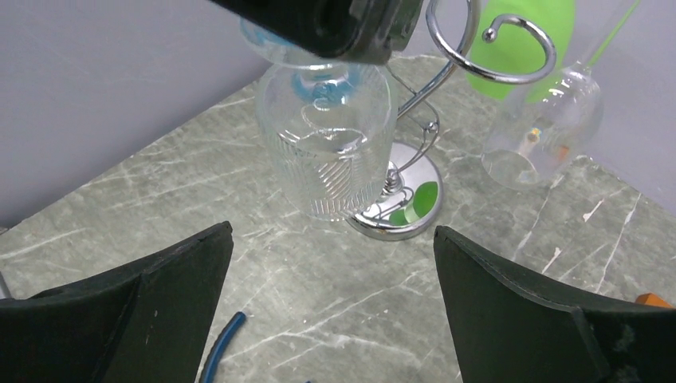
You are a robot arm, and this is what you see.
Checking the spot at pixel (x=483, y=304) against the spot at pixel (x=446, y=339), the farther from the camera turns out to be the spot at pixel (x=446, y=339).
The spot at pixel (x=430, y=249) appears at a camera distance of 17.5 inches.
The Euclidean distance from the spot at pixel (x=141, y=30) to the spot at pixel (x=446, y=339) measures 20.6 inches.
